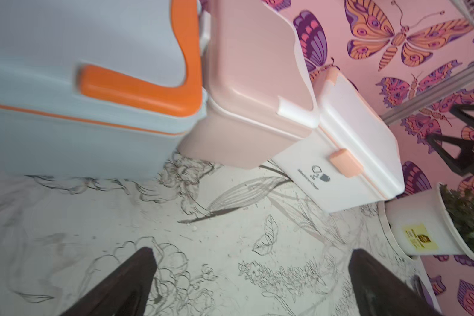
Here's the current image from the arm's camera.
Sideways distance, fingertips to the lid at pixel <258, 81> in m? The side offset from the fingertips to the lid at pixel <258, 81> works out to 0.005 m right.
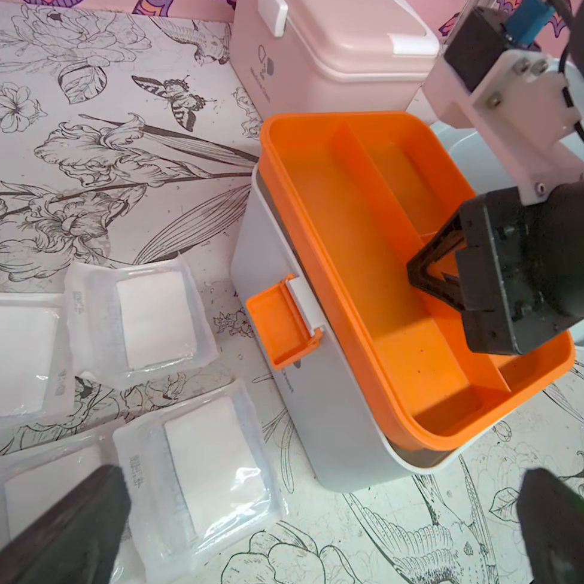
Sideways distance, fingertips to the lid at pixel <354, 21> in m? The side offset from the fingertips to the lid at pixel <354, 21> works out to 0.028 m right.
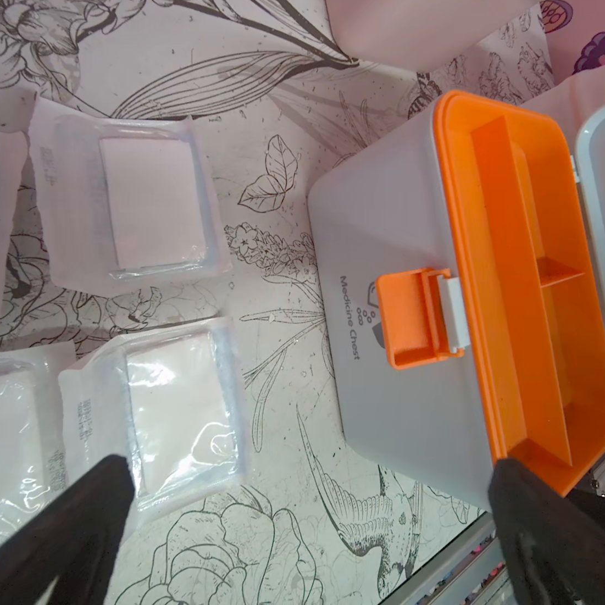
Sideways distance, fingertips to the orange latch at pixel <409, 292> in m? The side offset from the fingertips to the orange latch at pixel <409, 292> works out to 0.050 m right.
